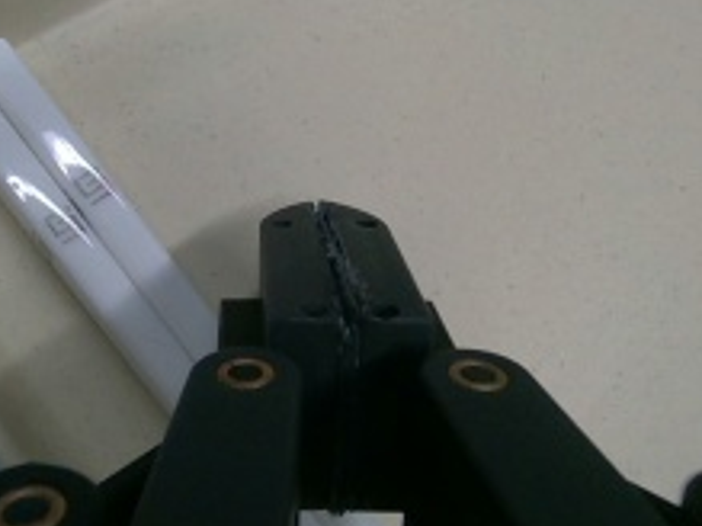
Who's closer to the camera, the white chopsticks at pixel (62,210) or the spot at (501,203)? Closer: the white chopsticks at pixel (62,210)
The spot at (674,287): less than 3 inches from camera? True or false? false
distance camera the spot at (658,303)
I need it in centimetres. Close to 13.8 centimetres.
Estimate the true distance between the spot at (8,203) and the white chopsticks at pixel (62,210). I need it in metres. 0.008 metres or so.
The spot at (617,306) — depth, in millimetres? 135 millimetres from the camera.
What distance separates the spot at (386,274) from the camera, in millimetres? 82 millimetres or so.
